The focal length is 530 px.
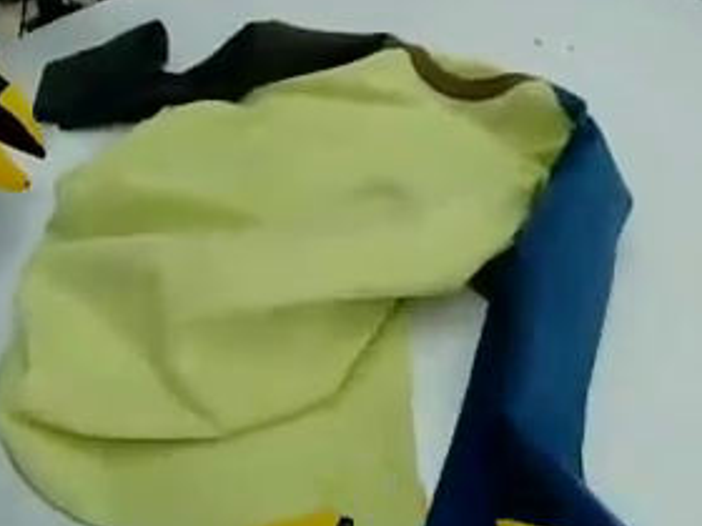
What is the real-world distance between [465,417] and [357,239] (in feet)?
0.258

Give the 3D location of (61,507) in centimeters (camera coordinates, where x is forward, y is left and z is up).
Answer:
(15.7, 10.8, -8.7)

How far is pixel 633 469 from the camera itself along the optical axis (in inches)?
6.66

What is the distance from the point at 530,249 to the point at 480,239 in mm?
22

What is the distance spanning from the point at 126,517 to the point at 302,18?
451 millimetres

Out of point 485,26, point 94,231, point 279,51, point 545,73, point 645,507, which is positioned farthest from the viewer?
point 485,26

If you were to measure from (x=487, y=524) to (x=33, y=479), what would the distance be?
0.545 ft

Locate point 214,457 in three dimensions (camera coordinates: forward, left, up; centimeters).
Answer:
(17.5, 5.0, -6.8)

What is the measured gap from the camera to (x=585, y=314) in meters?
0.200

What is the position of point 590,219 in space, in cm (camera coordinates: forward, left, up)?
(22.3, -10.8, 2.1)

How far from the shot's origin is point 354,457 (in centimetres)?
17.6

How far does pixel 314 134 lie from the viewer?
0.315m

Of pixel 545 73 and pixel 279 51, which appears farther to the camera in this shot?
pixel 545 73

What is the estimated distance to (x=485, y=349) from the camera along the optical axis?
0.659ft

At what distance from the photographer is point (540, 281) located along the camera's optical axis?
0.200m

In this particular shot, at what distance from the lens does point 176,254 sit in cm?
19.1

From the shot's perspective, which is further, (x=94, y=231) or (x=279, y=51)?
(x=279, y=51)

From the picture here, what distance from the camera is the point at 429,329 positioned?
0.219 meters

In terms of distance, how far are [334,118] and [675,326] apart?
0.233 m

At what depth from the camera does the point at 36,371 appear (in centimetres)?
16.6

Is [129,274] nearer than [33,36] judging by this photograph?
Yes

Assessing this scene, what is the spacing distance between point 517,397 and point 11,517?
0.196m

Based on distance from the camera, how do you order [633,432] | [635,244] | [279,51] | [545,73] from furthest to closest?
1. [545,73]
2. [279,51]
3. [635,244]
4. [633,432]
